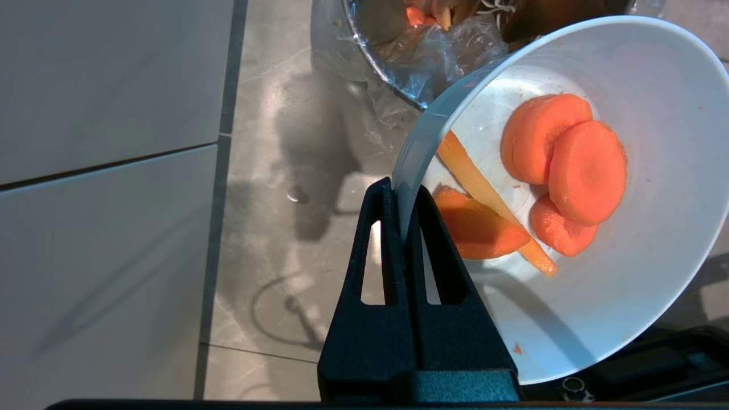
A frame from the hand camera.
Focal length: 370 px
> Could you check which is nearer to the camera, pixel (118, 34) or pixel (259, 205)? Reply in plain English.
In the depth comparison of pixel (118, 34) and pixel (259, 205), the closer one is pixel (118, 34).
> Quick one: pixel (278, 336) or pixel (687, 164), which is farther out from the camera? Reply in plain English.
Of pixel (687, 164) and pixel (278, 336), the one sitting further away is pixel (278, 336).
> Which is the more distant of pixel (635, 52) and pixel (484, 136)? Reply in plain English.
Depth comparison of pixel (635, 52) and pixel (484, 136): the farther is pixel (484, 136).
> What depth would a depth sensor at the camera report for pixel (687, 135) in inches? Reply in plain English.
From the lens, pixel (687, 135) is about 5.0 inches away.
